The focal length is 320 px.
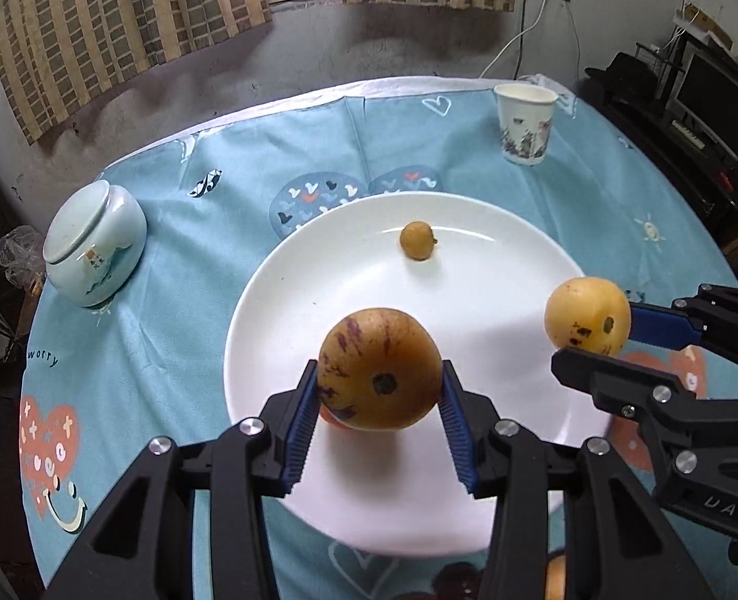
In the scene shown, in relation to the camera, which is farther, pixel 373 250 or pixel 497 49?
pixel 497 49

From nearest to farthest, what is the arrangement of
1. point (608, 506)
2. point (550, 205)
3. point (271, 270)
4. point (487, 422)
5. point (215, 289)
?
point (608, 506) < point (487, 422) < point (271, 270) < point (215, 289) < point (550, 205)

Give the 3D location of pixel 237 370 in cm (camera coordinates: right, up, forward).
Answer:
(-8.2, -4.4, 18.2)

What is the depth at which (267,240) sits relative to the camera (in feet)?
0.874

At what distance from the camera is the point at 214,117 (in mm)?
766

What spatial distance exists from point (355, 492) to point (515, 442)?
0.414ft

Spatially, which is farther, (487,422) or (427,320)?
(427,320)

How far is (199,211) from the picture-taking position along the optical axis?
0.293m

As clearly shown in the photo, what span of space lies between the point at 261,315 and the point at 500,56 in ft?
3.408

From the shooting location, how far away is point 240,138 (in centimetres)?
35.8

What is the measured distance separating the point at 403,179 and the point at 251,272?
0.552 ft

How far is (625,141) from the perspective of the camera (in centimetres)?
31.2

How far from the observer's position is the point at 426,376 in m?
0.103

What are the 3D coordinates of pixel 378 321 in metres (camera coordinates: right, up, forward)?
(0.003, -0.007, 0.101)

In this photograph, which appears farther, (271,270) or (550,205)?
(550,205)

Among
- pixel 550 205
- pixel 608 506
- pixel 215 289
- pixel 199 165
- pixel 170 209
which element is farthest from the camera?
pixel 199 165

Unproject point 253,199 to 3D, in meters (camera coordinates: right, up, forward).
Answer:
(-0.116, 0.100, 0.293)

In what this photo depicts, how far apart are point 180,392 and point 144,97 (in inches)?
36.99

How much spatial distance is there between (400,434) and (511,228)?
173 mm

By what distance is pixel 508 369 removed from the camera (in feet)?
0.637

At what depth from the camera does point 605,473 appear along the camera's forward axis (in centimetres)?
5.1

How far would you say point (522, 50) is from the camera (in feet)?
2.293

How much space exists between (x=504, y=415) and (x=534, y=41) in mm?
1128
